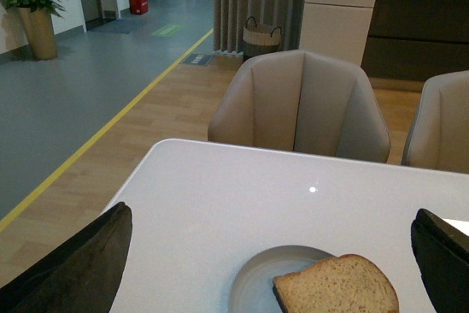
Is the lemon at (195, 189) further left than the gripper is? I can't tell, because I don't see any lemon.
